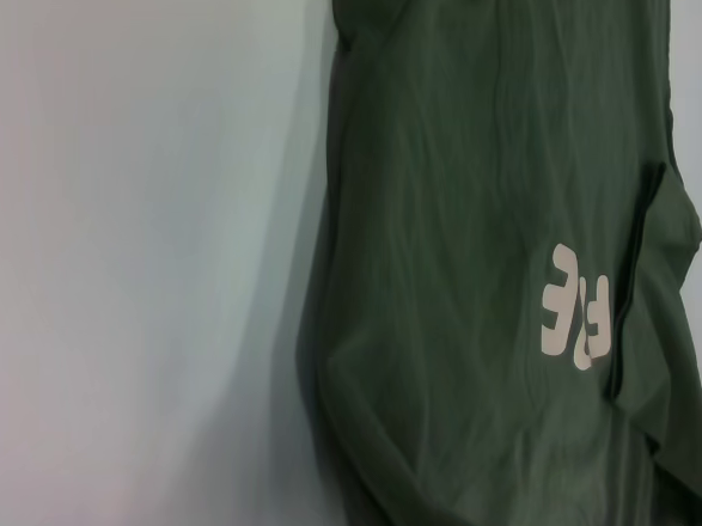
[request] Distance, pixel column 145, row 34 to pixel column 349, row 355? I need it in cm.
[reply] 9.3 centimeters
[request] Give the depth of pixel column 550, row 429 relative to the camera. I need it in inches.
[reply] 13.3 inches
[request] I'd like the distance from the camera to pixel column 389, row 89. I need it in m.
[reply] 0.211 meters
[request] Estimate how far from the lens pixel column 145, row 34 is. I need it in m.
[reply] 0.153 meters
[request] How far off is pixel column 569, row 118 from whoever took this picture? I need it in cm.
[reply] 36.4 centimeters
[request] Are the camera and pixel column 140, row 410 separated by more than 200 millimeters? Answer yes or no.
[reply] no
